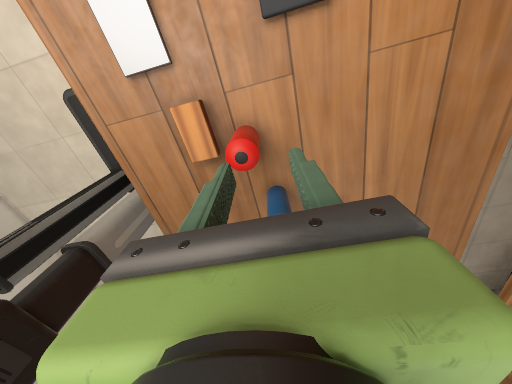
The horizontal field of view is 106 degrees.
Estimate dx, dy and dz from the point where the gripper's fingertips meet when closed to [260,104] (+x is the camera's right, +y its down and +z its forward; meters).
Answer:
(0.005, -0.159, 0.217)

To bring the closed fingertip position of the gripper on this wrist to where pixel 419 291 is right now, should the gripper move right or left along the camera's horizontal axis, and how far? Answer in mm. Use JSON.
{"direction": "right", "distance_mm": 30}

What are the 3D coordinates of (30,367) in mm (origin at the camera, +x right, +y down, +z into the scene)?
(-365, 284, 311)

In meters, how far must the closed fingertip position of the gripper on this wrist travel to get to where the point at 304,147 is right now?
0.292

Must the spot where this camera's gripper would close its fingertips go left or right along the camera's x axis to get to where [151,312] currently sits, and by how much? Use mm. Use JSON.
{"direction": "left", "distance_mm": 33}

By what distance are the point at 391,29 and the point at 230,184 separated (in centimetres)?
41.5

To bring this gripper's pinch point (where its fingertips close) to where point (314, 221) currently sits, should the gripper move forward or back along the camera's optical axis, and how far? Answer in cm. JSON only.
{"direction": "back", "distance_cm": 11.6}

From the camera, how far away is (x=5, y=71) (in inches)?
42.52

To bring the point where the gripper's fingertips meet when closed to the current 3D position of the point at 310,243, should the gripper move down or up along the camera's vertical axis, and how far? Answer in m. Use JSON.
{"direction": "down", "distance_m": 0.039}

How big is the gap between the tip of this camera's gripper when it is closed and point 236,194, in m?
0.333

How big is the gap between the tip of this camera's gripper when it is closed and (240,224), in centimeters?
11.4

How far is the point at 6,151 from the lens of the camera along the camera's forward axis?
131.8 cm

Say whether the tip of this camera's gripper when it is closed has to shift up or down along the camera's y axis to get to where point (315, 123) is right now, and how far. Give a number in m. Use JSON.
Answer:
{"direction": "up", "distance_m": 0.125}

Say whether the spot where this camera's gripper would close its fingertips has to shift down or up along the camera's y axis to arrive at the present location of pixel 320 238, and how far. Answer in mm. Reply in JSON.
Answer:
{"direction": "down", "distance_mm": 38}

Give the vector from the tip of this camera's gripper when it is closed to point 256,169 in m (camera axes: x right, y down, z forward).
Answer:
(-0.004, -0.032, 0.290)

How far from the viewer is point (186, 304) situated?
0.169 feet

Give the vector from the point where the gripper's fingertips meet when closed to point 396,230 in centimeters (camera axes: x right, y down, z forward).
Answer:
(3.7, 3.5, -12.8)

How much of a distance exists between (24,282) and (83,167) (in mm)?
1114

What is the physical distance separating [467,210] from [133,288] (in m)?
0.763

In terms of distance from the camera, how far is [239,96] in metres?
0.394
